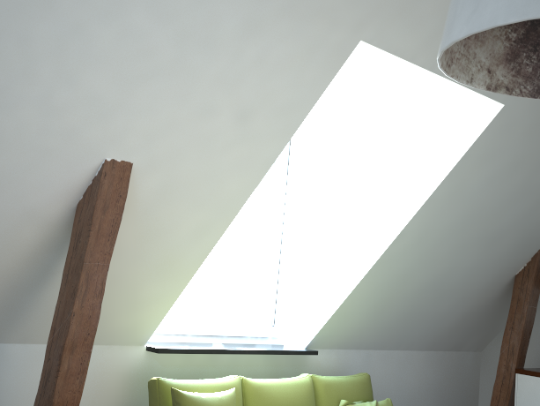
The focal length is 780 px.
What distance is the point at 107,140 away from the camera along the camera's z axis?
3372 millimetres

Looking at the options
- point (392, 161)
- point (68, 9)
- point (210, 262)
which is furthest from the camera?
point (210, 262)

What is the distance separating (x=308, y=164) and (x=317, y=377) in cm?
153

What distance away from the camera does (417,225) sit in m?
5.24

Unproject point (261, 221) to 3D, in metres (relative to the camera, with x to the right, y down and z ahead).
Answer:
(-0.16, 0.32, 13.54)

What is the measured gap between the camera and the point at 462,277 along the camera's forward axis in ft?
20.1

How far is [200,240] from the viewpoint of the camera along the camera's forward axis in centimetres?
418

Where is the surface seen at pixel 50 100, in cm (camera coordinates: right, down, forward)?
(-88, -41, 307)

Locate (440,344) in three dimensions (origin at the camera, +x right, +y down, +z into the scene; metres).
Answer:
(1.44, 1.19, 6.80)

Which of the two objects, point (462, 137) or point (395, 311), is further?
point (395, 311)

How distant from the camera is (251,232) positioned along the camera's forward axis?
1088 inches

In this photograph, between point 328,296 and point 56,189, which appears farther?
point 328,296

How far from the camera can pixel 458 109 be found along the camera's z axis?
501 cm

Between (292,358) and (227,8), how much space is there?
2988 mm

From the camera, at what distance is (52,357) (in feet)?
11.5

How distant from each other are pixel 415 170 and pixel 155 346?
2.01 meters

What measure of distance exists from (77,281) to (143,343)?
1.21 meters

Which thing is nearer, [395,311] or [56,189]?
[56,189]

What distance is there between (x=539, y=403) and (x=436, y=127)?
2489mm

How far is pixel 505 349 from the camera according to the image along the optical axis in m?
6.58

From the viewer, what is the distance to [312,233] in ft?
18.7

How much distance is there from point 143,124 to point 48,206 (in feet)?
1.87

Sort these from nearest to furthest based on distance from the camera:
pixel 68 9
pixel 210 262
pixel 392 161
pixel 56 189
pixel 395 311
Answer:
pixel 68 9
pixel 56 189
pixel 392 161
pixel 395 311
pixel 210 262
